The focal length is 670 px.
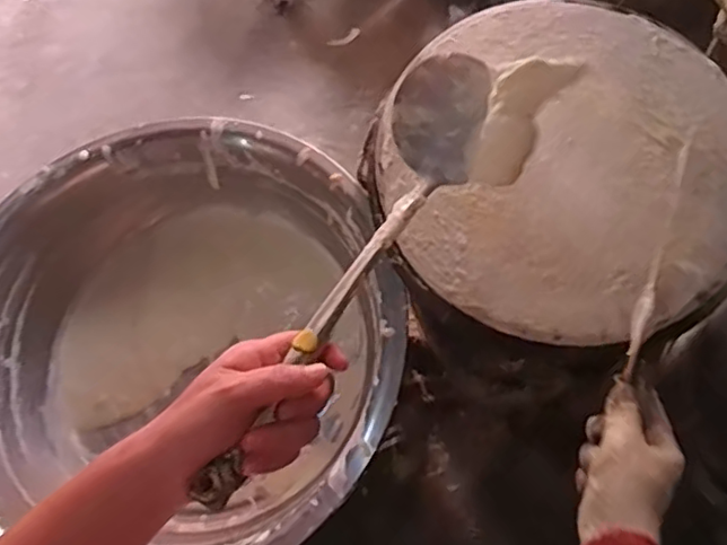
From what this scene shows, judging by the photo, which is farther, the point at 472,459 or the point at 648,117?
the point at 472,459

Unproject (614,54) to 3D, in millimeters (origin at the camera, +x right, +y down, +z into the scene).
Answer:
(275, -239, 704)

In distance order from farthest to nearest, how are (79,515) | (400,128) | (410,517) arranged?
(410,517), (400,128), (79,515)

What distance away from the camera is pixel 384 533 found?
51.64 inches

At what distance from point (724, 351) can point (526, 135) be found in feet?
1.849

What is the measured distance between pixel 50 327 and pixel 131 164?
0.270 m

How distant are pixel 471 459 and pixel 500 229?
90.2 centimetres

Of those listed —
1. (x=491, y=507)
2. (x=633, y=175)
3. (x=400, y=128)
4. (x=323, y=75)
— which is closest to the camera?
(x=400, y=128)

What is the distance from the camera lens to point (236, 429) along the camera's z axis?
1.331 feet

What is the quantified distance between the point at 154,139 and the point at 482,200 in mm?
487

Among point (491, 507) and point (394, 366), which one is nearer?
point (394, 366)

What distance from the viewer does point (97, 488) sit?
0.401 metres

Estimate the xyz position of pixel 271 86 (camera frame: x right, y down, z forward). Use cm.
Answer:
(-23.9, -49.5, 181.7)

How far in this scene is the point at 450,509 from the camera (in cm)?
133.8

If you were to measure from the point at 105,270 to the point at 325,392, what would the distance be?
70.7 cm

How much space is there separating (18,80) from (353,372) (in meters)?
1.465

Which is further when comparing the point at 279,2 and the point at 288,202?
the point at 279,2

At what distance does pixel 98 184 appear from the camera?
3.179ft

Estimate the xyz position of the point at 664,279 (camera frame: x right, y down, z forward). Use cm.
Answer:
(29.3, 0.7, 62.6)

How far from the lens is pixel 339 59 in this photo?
71.41 inches

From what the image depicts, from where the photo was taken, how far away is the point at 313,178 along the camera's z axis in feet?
2.869

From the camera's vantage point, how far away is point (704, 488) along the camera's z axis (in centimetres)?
85.9

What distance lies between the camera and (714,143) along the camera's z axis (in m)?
0.668
